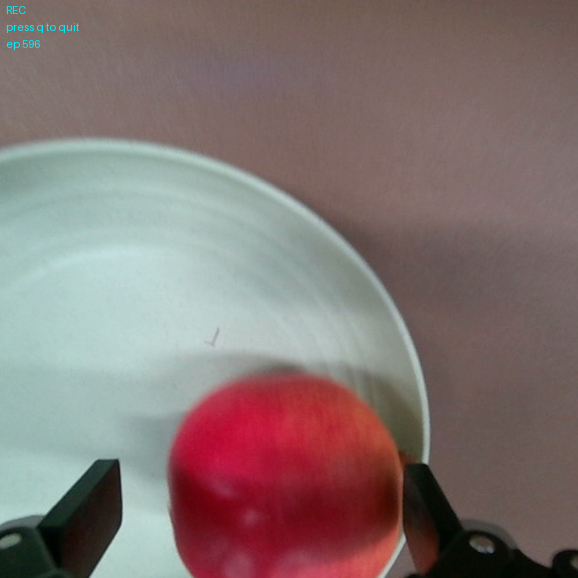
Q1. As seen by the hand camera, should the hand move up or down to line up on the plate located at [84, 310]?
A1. Needs to go up.

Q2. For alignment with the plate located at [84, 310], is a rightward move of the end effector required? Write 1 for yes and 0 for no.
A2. 0

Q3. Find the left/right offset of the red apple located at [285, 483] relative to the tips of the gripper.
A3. For the red apple located at [285, 483]: 7 millimeters to the right.

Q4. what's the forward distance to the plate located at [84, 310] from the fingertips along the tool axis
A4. 22 millimeters.

